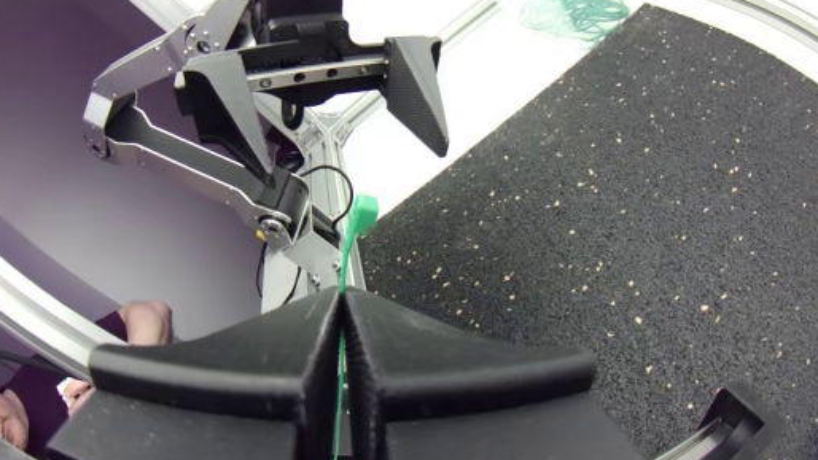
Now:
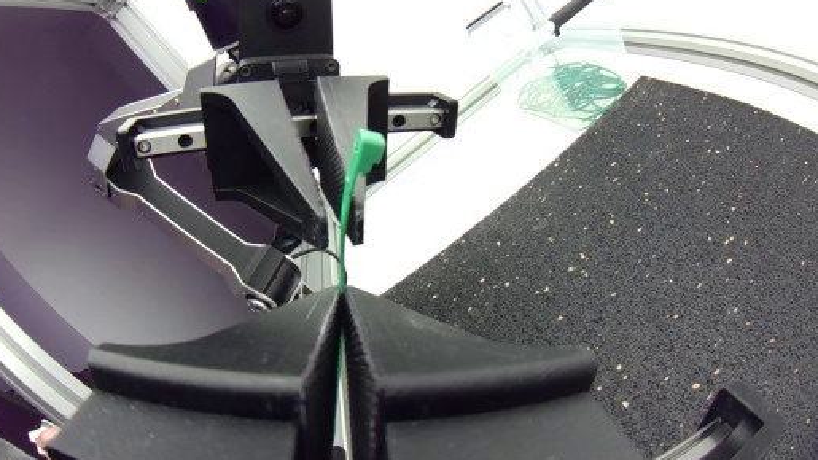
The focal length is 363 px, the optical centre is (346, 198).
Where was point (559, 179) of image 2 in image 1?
[564, 96]
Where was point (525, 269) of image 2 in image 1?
[535, 183]
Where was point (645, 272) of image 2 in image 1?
[653, 192]
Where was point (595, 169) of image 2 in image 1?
[601, 89]
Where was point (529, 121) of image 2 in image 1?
[530, 39]
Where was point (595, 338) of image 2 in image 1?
[607, 253]
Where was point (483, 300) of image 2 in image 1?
[493, 213]
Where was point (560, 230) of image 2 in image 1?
[568, 145]
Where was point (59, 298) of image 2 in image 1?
[64, 252]
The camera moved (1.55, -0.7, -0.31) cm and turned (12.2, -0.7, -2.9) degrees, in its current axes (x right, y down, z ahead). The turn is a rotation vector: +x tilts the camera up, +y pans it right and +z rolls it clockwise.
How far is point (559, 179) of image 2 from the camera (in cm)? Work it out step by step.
Match in image 1: (564, 96)
Lens distortion: too large to triangulate
Depth ≈ 40.3 cm
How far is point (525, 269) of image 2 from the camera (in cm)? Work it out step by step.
Match in image 1: (535, 183)
Lens distortion: too large to triangulate
Depth ≈ 34.7 cm
